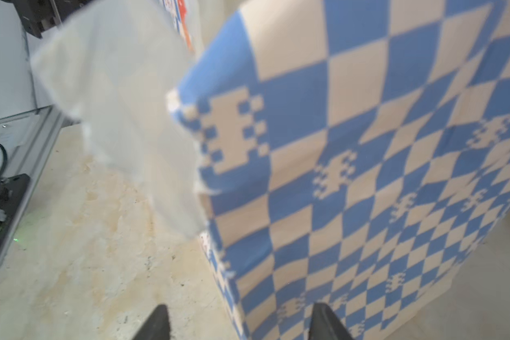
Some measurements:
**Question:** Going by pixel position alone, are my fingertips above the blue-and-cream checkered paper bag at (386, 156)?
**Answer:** no

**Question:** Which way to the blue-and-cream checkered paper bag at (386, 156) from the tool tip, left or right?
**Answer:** right

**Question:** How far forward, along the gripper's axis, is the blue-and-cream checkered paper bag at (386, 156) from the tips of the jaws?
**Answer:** 0.5cm

